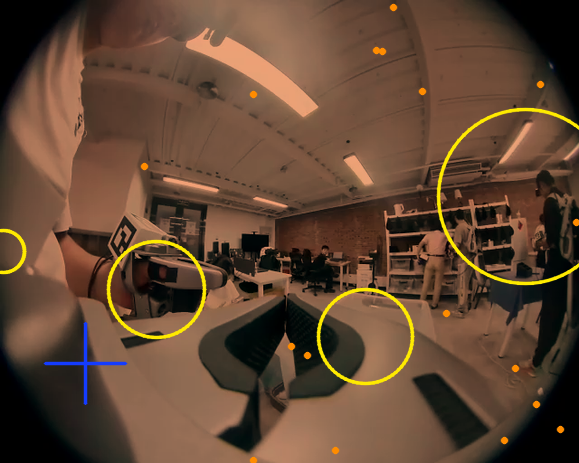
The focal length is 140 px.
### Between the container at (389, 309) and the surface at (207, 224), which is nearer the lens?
The container at (389, 309).

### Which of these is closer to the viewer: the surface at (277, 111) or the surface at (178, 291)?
The surface at (178, 291).

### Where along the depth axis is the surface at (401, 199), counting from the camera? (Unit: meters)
Roughly 3.00 m.

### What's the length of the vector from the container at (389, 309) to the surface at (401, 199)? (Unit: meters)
Roughly 3.66 m.

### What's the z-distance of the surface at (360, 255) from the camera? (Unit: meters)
Roughly 3.64 m.

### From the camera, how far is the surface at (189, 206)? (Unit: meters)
Roughly 4.05 m.

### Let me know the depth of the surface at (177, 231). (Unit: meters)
Roughly 3.77 m.

